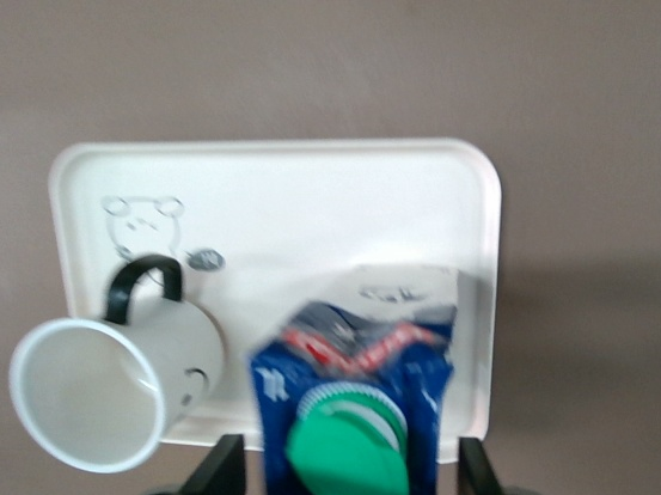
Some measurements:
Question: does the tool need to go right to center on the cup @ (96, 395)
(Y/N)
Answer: N

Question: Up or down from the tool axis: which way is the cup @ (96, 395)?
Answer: down

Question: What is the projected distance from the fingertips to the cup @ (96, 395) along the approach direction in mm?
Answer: 150

